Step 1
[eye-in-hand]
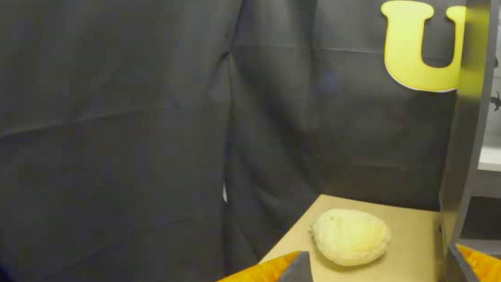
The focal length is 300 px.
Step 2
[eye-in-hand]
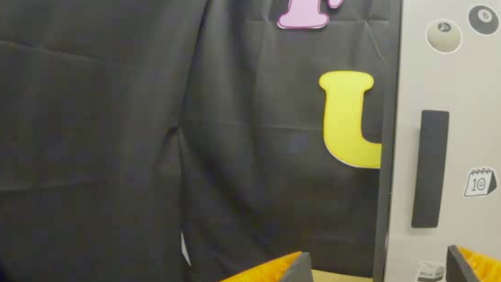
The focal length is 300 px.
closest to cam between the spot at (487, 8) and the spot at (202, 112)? the spot at (487, 8)
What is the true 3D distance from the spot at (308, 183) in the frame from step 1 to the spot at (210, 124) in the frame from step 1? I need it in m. 0.401m
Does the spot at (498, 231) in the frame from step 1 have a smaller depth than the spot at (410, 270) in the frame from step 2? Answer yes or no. no
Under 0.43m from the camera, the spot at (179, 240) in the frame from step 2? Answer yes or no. no
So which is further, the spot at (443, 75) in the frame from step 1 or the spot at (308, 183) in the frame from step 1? the spot at (308, 183) in the frame from step 1
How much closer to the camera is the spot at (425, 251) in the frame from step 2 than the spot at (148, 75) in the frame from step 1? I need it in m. 0.429m
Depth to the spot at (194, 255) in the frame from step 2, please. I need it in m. 1.085m
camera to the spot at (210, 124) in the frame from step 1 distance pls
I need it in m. 0.952m
